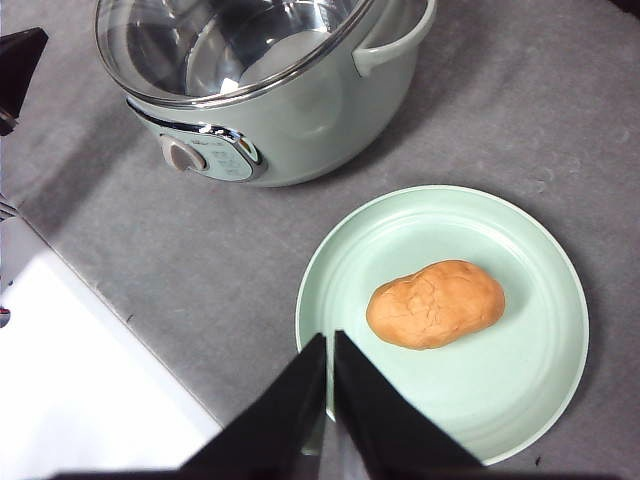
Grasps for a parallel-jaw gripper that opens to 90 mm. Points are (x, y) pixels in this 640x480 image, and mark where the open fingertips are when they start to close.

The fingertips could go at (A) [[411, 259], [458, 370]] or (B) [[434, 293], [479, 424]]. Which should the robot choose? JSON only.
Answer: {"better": "A", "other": "finger_hits_object"}

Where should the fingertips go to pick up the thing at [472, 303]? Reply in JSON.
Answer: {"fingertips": [[417, 264], [453, 362]]}

